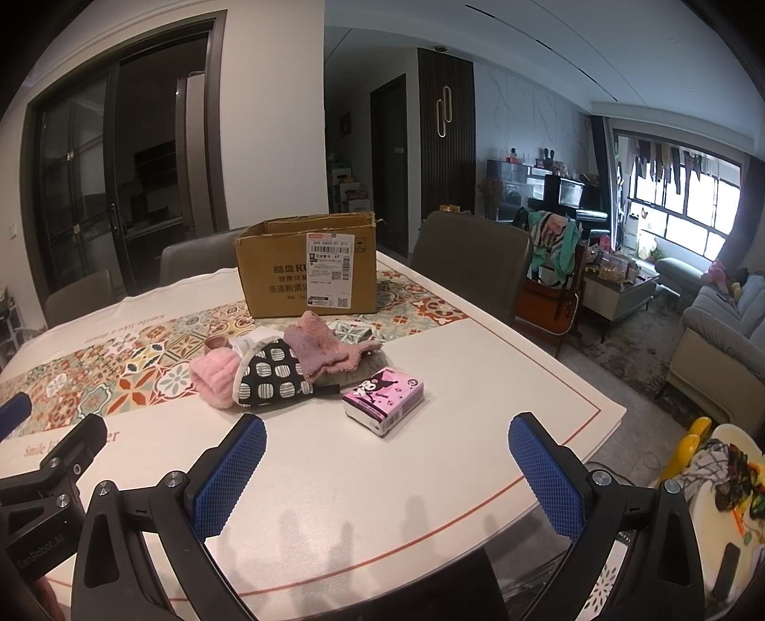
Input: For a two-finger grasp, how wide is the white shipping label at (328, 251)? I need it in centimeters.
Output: It's about 7.3 centimeters across.
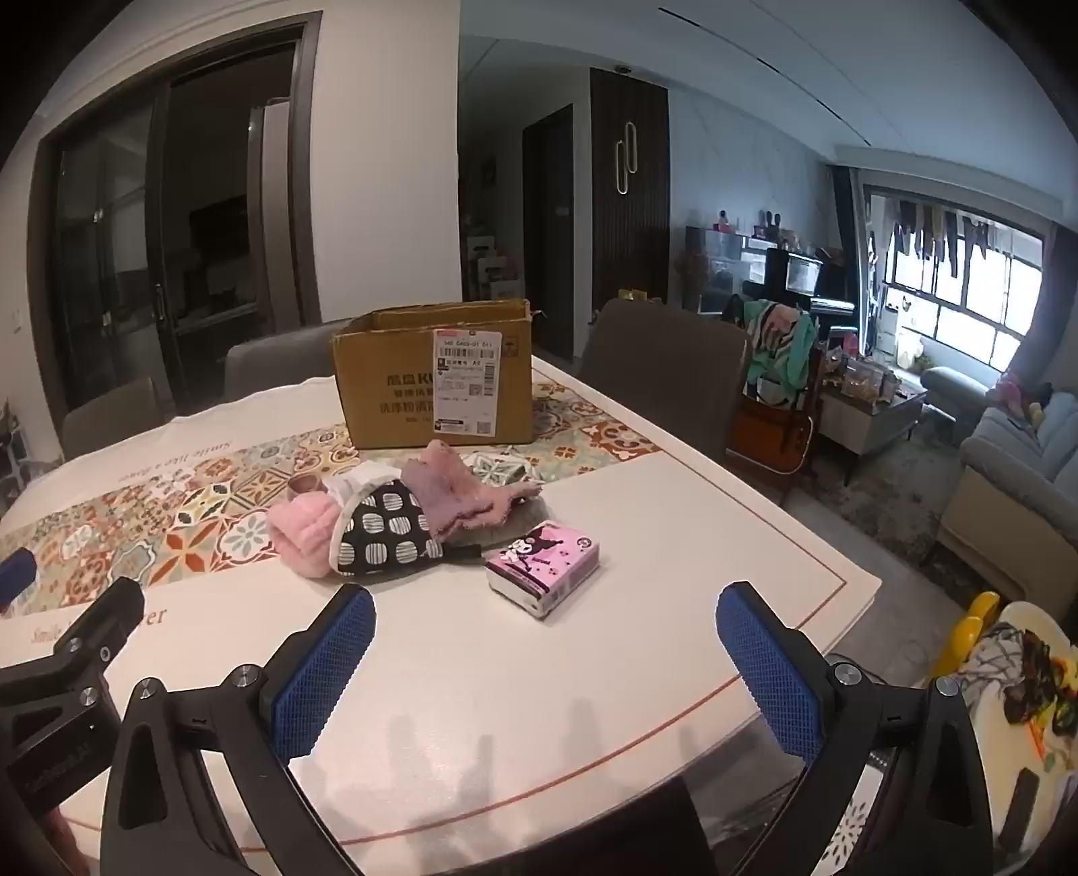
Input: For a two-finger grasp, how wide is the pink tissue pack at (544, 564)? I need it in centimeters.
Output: It's about 7.3 centimeters across.
